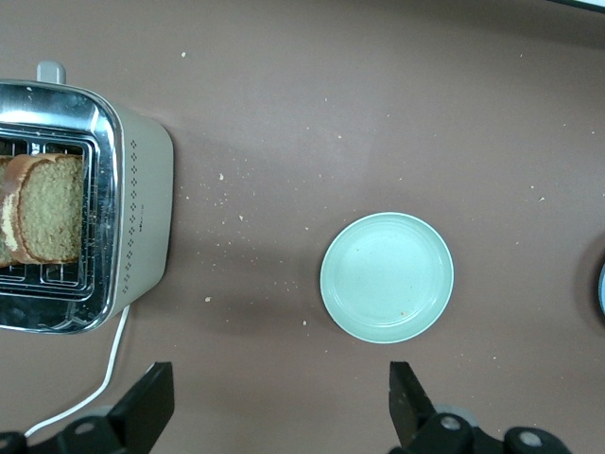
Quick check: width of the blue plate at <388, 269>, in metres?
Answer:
Something like 0.198 metres.
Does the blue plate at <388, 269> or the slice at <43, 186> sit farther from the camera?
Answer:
The blue plate is deeper.
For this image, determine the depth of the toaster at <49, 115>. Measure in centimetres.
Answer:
Estimated at 34.1 centimetres.
